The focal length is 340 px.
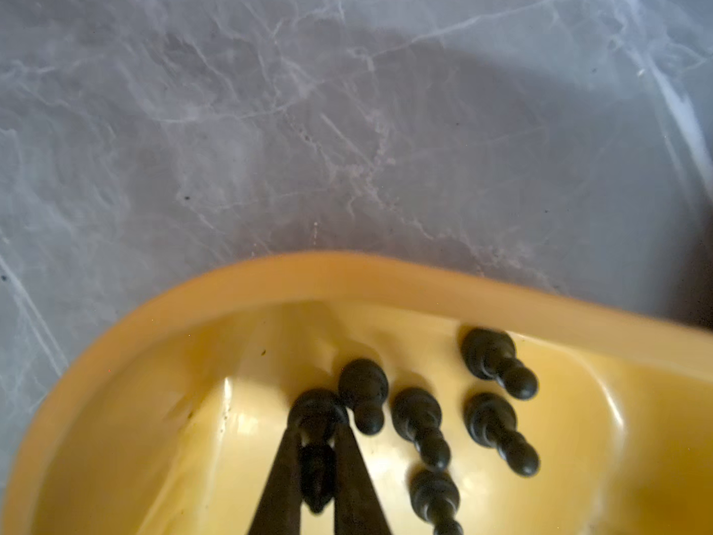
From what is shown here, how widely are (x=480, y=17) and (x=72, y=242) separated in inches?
5.72

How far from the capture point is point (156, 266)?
107 mm

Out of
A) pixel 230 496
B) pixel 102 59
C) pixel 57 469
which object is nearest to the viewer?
pixel 57 469

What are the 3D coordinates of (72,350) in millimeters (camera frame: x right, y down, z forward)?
(-99, 27, 109)

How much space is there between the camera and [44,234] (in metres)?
0.103

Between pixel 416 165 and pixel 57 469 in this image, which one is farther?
pixel 416 165

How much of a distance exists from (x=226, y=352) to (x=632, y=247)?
13.2 centimetres

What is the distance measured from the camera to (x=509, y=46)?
105 millimetres

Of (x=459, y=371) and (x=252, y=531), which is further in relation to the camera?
(x=459, y=371)

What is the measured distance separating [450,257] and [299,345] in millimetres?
56

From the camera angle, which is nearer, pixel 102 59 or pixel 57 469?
pixel 57 469

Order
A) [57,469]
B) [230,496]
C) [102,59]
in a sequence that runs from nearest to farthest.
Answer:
[57,469]
[102,59]
[230,496]

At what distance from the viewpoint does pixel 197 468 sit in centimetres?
11.1

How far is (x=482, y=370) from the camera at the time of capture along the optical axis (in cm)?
11.0

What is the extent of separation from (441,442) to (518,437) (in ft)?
0.074

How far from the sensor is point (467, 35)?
0.104m

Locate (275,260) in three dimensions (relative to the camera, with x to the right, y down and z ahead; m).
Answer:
(-0.011, -0.001, 0.044)

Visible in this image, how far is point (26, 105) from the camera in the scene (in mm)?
96

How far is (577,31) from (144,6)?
0.131 m

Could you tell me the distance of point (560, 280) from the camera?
0.387 ft

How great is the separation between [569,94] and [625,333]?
0.088 m

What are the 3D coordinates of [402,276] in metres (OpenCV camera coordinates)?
(0.006, 0.001, 0.045)

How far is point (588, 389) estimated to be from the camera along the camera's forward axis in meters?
0.119
